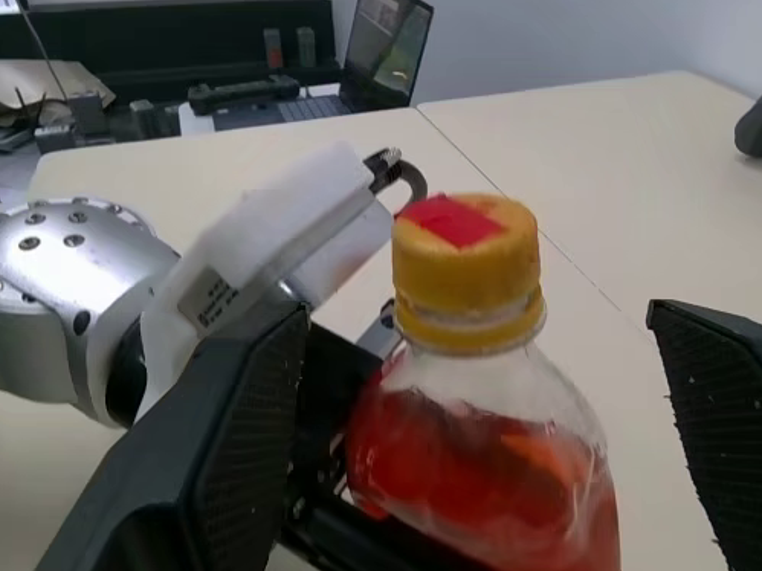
Give the depth of the cap at (461, 267) relative to the camera. (in cm)

10.0 centimeters.

Confirm or deny: the cap at (461, 267) is wider than 1.1 centimeters.

Yes.

depth of the red-orange drink at (489, 509)
(in cm)

12.0 centimeters.

